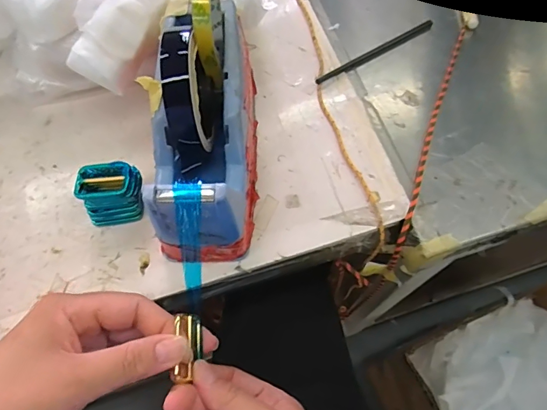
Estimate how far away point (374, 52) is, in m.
0.440
